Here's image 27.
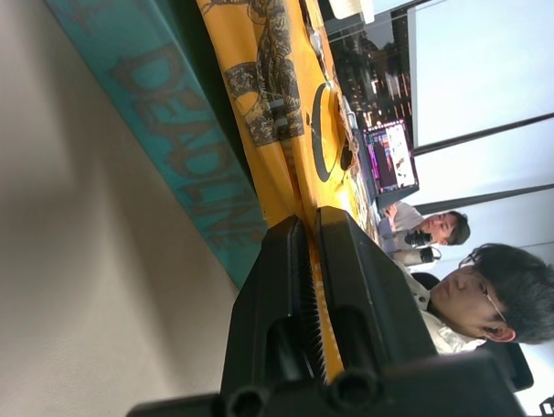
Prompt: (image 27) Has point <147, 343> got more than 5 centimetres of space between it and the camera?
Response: yes

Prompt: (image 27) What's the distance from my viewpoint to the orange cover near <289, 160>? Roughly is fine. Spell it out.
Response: nine centimetres

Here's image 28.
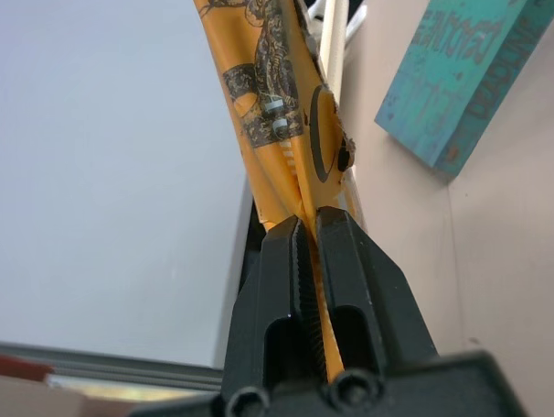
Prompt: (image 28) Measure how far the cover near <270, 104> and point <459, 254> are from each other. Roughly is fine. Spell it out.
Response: twenty-seven centimetres

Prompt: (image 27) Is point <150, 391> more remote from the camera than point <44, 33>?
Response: yes

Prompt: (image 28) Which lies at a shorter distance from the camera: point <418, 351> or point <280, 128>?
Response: point <418, 351>

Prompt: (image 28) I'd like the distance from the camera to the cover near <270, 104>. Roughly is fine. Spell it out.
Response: ten centimetres

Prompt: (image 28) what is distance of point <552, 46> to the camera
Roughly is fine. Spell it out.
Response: thirty centimetres

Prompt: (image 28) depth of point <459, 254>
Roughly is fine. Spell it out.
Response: thirty-one centimetres

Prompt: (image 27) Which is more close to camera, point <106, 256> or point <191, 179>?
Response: point <106, 256>

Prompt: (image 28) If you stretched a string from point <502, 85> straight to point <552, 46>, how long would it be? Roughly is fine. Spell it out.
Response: five centimetres

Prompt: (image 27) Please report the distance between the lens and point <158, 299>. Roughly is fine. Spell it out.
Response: fourteen centimetres

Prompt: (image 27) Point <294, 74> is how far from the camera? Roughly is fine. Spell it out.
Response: nine centimetres

